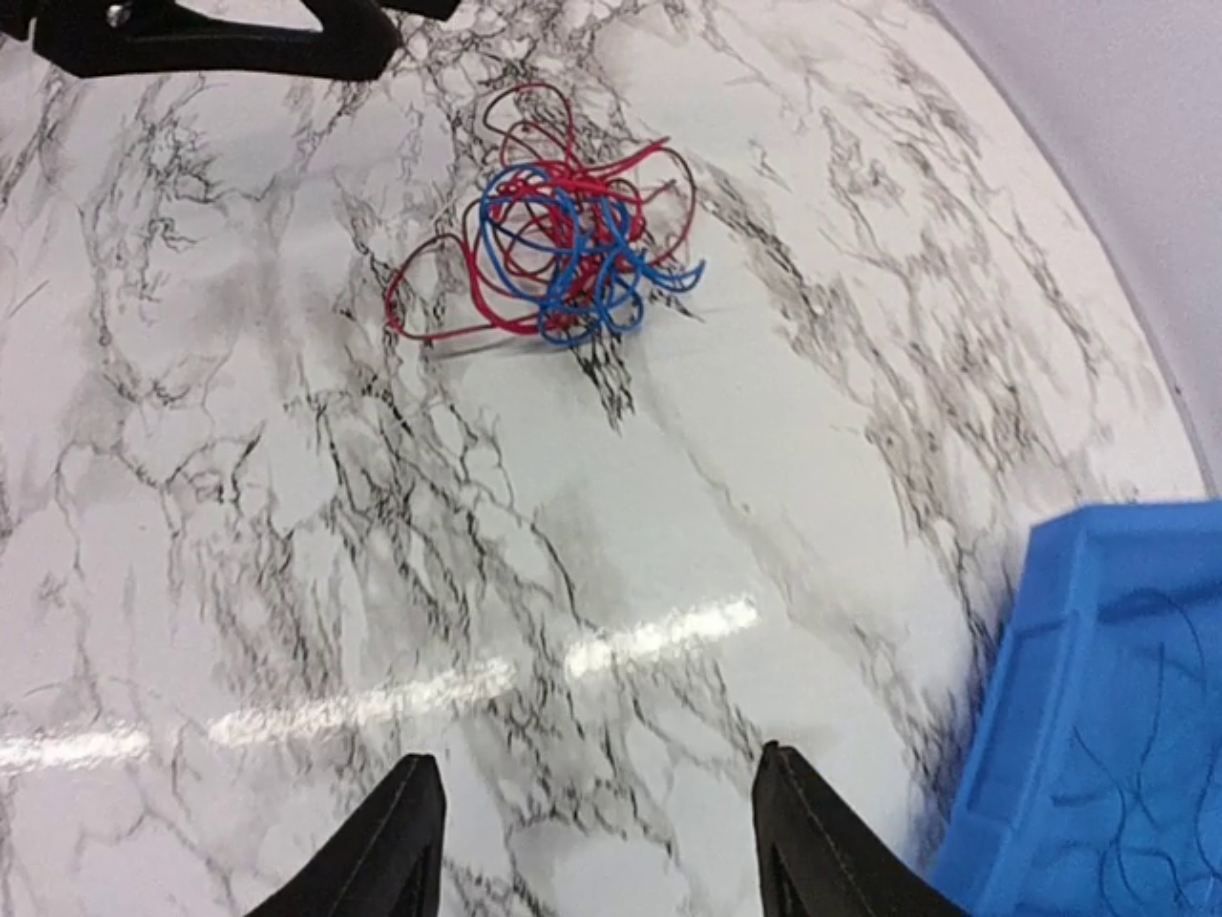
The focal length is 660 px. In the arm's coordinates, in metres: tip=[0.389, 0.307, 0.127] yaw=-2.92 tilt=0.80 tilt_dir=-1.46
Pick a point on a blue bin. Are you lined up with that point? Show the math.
Blue bin: pixel (1089, 803)
Where the gripper would land if it went straight down: (560, 732)
Gap right in the picture ~ 0.222 m
Gap up in the picture ~ -0.058 m
Picture right, in the arm's axes = (cos(yaw), sin(yaw)) = (cos(-2.92), sin(-2.92)) = (-0.976, -0.220)
Picture up, in the arm's axes = (-sin(yaw), cos(yaw)) = (0.220, -0.976)
Move = gap right * picture right + gap up * picture up = 0.222 * (-0.976, -0.220) + (-0.058) * (0.220, -0.976) = (-0.229, 0.008) m
Goal = tip + move = (0.389, 0.307) + (-0.229, 0.008) = (0.160, 0.315) m
Distance to move = sqrt((-0.229)**2 + 0.008**2) = 0.229 m
Lined up (within 0.02 m)? 0.229 >= 0.02, so no
